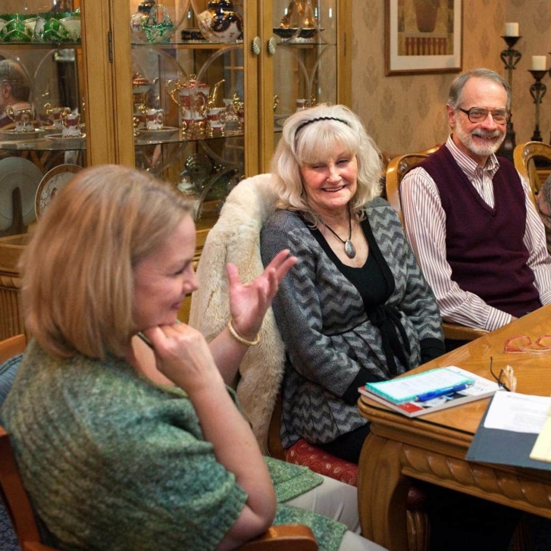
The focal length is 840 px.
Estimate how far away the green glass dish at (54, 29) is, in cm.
264.8
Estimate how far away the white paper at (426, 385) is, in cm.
160.4
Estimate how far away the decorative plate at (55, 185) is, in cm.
272.9
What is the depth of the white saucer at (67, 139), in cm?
272.5
